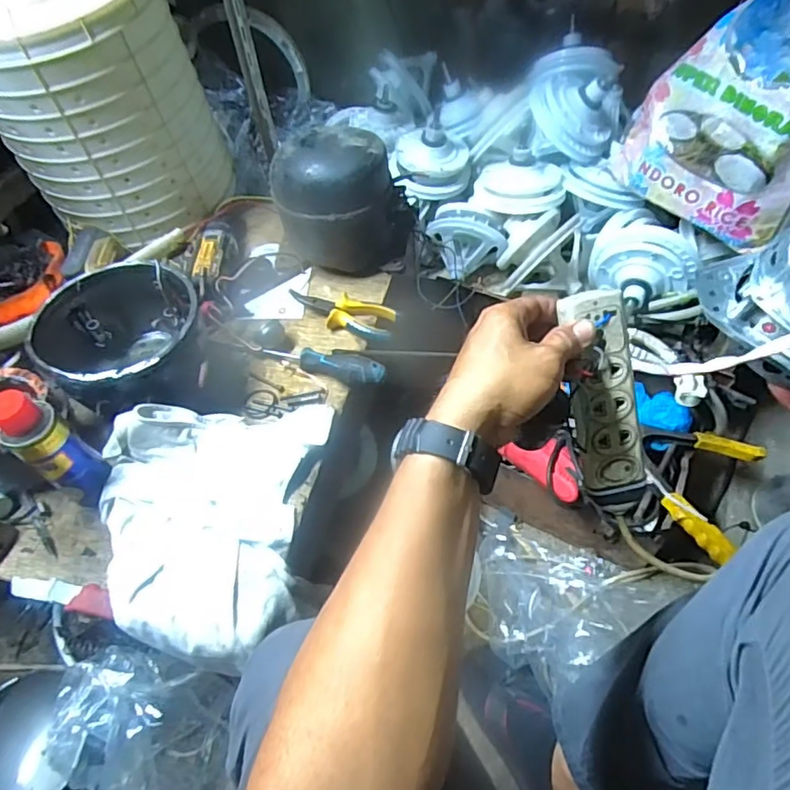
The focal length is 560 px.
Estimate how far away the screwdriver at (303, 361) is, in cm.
69.6
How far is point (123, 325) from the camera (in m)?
0.595
